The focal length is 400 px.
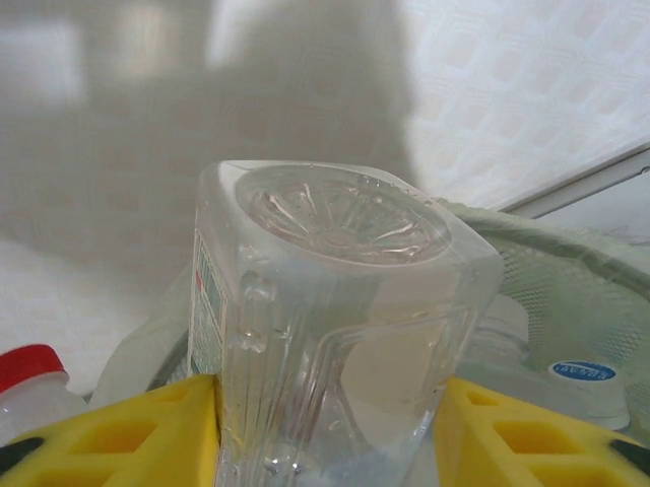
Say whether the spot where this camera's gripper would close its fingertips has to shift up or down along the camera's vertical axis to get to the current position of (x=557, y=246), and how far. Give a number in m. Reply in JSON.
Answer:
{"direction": "up", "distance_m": 0.036}

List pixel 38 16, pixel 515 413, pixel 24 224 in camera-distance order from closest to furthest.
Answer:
pixel 515 413 < pixel 38 16 < pixel 24 224

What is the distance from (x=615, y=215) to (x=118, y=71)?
46.5cm

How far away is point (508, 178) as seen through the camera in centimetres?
42.9

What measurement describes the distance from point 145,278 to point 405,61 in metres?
0.327

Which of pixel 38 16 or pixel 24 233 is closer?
pixel 38 16

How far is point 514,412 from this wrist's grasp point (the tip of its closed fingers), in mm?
40

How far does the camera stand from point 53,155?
0.280m

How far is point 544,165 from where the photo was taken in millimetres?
427

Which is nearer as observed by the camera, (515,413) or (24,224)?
(515,413)

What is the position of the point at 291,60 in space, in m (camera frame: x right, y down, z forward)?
(-0.022, -0.125, 0.266)

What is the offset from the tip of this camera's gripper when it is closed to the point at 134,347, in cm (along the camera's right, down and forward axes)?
(-9.2, 1.2, 9.7)

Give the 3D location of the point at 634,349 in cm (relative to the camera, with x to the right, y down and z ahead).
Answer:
(11.3, 3.7, 14.4)

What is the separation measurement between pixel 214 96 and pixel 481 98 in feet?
0.707

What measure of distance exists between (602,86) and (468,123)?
12.5 cm

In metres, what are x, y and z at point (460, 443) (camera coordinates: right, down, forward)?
(0.025, 0.037, 0.073)

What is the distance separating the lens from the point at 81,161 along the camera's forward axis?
0.289 m

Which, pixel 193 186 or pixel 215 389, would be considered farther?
pixel 193 186

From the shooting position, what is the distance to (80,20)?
0.721ft

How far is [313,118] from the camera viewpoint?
0.308m

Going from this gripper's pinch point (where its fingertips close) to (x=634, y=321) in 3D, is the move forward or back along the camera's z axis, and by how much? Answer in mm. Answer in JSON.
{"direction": "forward", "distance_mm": 44}

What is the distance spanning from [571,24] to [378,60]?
150 millimetres

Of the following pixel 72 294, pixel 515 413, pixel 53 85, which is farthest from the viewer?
pixel 72 294

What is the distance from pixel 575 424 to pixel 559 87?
35.7 cm

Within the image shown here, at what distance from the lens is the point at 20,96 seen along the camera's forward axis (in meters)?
0.244

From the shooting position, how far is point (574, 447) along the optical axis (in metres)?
0.063

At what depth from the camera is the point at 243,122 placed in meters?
0.296
